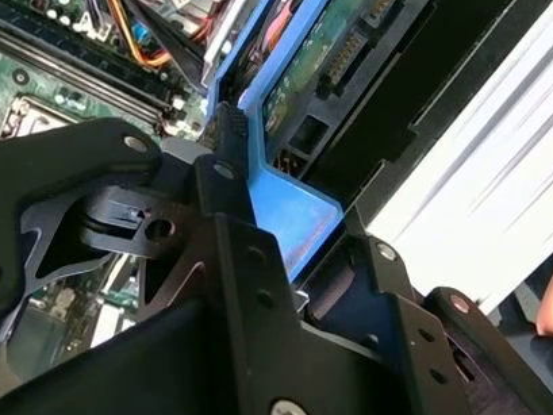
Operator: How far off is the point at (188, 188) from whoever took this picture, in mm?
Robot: The depth is 112 millimeters.
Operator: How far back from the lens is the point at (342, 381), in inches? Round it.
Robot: Roughly 3 inches from the viewpoint.
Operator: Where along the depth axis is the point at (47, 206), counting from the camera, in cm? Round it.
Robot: 9 centimeters from the camera.
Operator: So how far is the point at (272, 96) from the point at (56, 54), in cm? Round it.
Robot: approx 26 centimeters
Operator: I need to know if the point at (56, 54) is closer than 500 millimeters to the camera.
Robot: Yes.
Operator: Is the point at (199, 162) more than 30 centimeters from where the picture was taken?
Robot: No.
